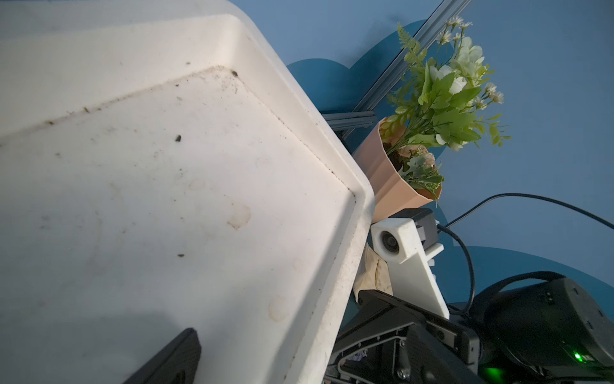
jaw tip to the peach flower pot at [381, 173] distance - 36.9 centimeters
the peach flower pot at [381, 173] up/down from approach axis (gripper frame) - 4.2 centimeters down
